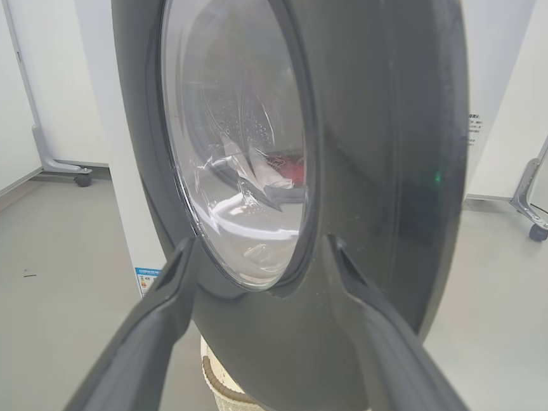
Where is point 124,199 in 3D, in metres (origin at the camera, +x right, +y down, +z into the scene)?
(-0.214, -0.008, 0.436)

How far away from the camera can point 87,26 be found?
12.64 inches

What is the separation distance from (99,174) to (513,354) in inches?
41.97

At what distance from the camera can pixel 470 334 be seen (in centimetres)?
60.5

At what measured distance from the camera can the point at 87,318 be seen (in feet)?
1.778

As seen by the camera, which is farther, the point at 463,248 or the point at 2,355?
the point at 463,248

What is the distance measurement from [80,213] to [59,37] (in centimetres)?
43.6

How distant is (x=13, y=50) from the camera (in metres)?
0.691

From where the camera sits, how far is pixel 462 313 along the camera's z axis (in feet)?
2.127

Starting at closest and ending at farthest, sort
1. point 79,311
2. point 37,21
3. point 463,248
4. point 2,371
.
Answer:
point 2,371 < point 79,311 < point 37,21 < point 463,248

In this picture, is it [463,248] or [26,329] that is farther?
[463,248]

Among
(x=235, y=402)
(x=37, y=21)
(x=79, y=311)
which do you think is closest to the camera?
(x=235, y=402)

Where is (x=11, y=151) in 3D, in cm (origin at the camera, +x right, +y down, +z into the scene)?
(-68.2, -14.0, 75.0)

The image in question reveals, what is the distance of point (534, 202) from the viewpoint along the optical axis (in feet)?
3.551

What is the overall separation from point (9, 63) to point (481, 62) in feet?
3.185

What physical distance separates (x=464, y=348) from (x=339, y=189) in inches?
24.22

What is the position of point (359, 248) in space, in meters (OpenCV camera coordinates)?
(0.032, 0.016, 0.118)

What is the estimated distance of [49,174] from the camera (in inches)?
35.03

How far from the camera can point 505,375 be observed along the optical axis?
54.0 cm

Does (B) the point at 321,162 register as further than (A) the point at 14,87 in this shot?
No

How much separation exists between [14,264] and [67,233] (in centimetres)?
12.5

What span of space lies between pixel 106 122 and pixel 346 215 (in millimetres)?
368

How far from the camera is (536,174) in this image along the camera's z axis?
960mm
